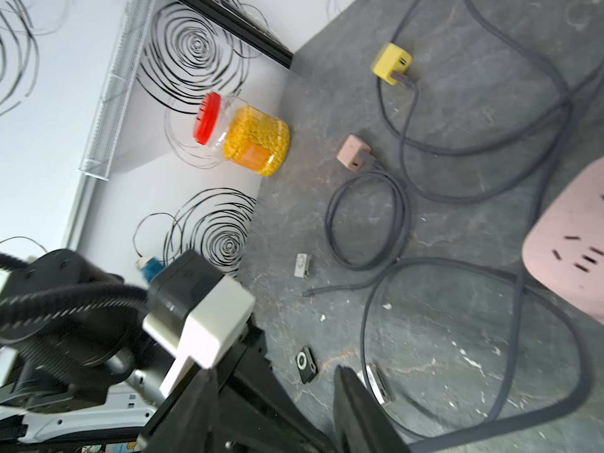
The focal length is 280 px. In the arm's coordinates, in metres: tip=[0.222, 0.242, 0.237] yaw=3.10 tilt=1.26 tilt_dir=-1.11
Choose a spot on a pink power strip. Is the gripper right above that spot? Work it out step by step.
Pink power strip: pixel (590, 255)
Where the gripper would land: (544, 391)
Offset right in the image ≈ 0.062 m
Offset up in the image ≈ 0.072 m
Image right, in the arm's axes = (cos(yaw), sin(yaw)) = (cos(3.10), sin(3.10)) = (-0.999, 0.042)
Image up, in the arm's axes = (-sin(yaw), cos(yaw)) = (-0.042, -0.999)
Move = offset right * image right + offset up * image up = 0.062 * (-0.999, 0.042) + 0.072 * (-0.042, -0.999) = (-0.065, -0.069) m
New position = tip + move = (0.222, 0.242) + (-0.065, -0.069) = (0.157, 0.173) m
Distance to move = sqrt((-0.065)^2 + (-0.069)^2) = 0.095 m
Lined up (within 0.02 m)? 0.095 >= 0.02, so no
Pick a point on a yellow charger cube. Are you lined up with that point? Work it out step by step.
Yellow charger cube: pixel (393, 60)
Where the gripper would land: (544, 391)
Offset right in the image ≈ -0.017 m
Offset up in the image ≈ 0.378 m
Image right, in the arm's axes = (cos(yaw), sin(yaw)) = (cos(3.10), sin(3.10)) = (-0.999, 0.042)
Image up, in the arm's axes = (-sin(yaw), cos(yaw)) = (-0.042, -0.999)
Move = offset right * image right + offset up * image up = -0.017 * (-0.999, 0.042) + 0.378 * (-0.042, -0.999) = (0.001, -0.378) m
New position = tip + move = (0.222, 0.242) + (0.001, -0.378) = (0.223, -0.136) m
Distance to move = sqrt(0.001^2 + (-0.378)^2) = 0.378 m
Lined up (within 0.02 m)? 0.378 >= 0.02, so no
